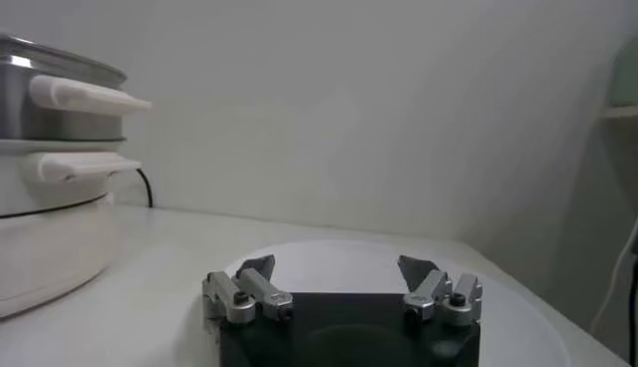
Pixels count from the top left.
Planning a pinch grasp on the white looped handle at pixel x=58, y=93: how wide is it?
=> About 23 mm.
